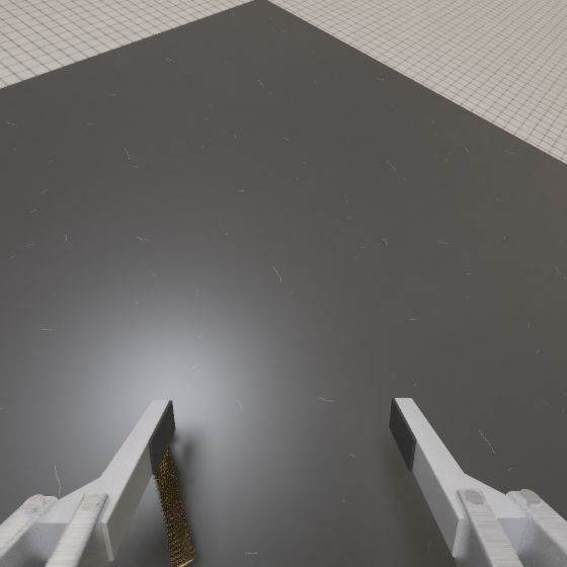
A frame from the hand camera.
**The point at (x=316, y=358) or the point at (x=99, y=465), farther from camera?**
Measured from the camera, the farther of the point at (x=316, y=358) and the point at (x=99, y=465) is the point at (x=316, y=358).

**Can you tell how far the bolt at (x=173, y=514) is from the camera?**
The range from the camera to the bolt at (x=173, y=514) is 5.5 inches.

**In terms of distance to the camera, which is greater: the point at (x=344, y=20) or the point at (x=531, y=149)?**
Checking the point at (x=344, y=20) against the point at (x=531, y=149), the farther from the camera turns out to be the point at (x=344, y=20).

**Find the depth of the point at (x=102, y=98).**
In camera coordinates, the point at (x=102, y=98) has a depth of 11.1 inches.

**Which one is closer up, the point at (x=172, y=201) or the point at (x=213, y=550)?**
From the camera's viewpoint, the closer of the point at (x=172, y=201) and the point at (x=213, y=550) is the point at (x=213, y=550).

